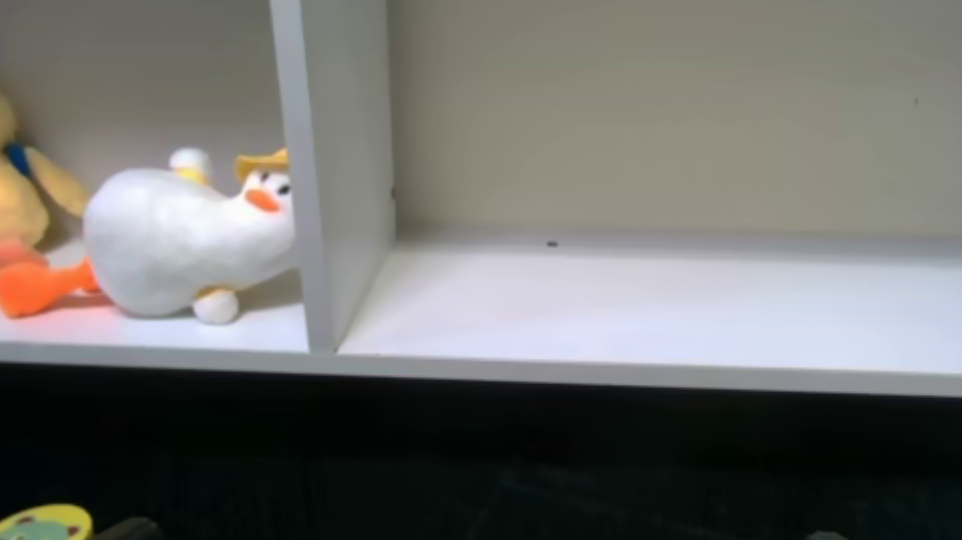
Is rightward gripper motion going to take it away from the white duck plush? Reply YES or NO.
YES.
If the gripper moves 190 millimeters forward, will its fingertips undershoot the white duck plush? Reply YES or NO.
YES.
